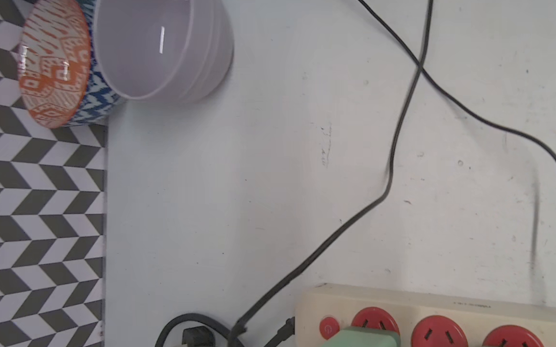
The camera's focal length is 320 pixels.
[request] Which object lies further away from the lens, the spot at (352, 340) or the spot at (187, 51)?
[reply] The spot at (187, 51).
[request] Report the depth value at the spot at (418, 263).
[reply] ~21.4 cm.
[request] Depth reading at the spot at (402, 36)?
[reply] ~22.9 cm.
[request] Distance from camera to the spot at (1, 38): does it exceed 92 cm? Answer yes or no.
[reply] No.
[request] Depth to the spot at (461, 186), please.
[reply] ~19.9 cm.
